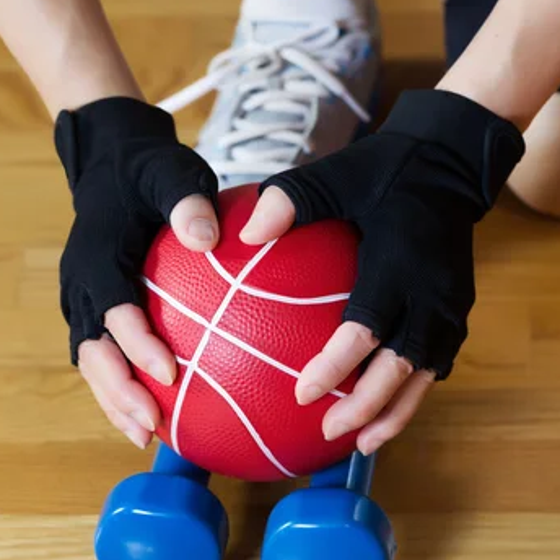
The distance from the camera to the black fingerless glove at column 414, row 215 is 32.0 in.
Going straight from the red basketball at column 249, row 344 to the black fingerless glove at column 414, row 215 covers 4.0 in.
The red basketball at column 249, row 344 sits 31.2 in from the camera.
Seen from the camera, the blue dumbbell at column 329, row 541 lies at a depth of 32.2 in.
